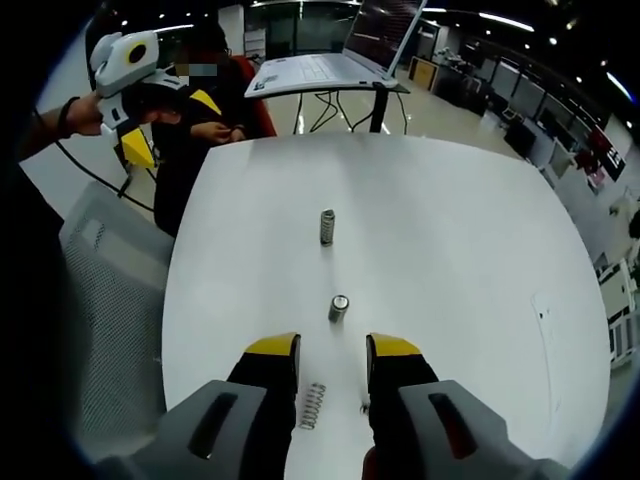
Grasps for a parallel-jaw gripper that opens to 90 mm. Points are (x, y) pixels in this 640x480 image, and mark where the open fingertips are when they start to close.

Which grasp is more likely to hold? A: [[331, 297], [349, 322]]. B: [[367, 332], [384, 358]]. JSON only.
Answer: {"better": "A", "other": "misses"}

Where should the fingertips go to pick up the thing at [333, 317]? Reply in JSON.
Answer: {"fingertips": [[320, 304], [355, 317]]}

